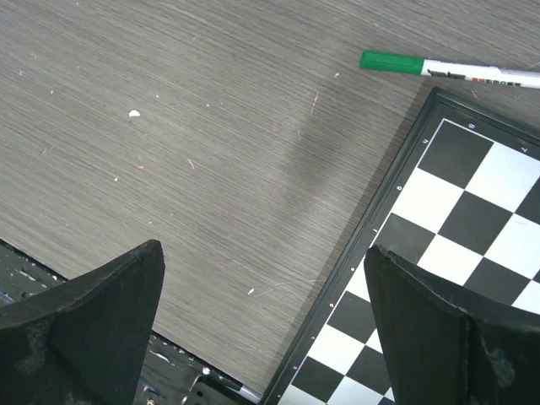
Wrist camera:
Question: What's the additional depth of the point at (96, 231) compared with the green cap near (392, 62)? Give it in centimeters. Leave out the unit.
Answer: 10.4

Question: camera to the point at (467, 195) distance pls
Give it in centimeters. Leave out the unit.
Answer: 24.6

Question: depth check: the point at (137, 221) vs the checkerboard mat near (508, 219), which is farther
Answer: point at (137, 221)

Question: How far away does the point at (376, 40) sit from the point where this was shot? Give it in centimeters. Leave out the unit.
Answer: 25.4

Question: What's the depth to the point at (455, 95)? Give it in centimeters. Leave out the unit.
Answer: 23.5

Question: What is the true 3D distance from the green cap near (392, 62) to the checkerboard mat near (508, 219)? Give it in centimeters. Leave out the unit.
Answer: 13.1

